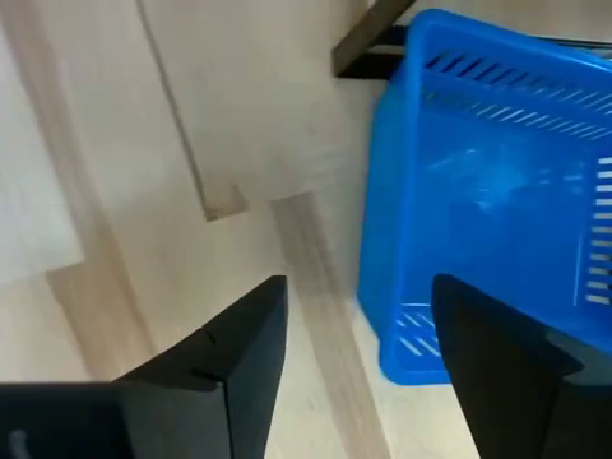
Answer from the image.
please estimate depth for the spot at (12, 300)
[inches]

Somewhere near 5.8 inches.

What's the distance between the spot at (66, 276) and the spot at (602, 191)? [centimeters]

About 24.4 centimeters, straight-line.

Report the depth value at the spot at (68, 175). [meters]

0.150 meters or so.

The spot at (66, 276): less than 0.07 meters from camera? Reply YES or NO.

NO.

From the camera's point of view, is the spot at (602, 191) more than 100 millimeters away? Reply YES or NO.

YES.

